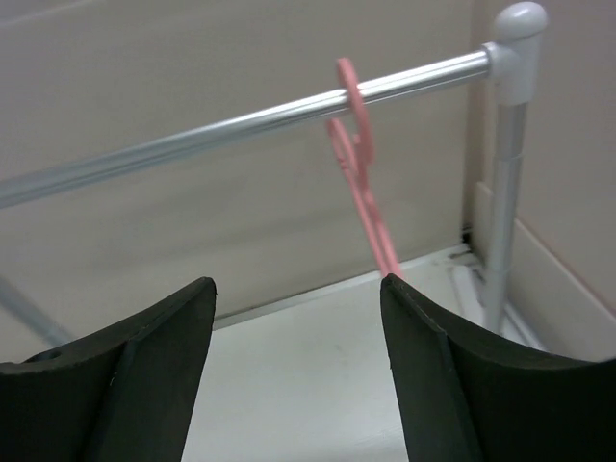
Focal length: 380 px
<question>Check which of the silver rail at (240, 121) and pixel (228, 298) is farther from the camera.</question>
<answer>Pixel (228, 298)</answer>
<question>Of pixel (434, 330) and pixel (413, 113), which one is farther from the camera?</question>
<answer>Pixel (413, 113)</answer>
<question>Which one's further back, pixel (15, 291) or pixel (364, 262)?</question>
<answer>Pixel (364, 262)</answer>
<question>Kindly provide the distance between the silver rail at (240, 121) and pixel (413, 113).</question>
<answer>About 394mm</answer>
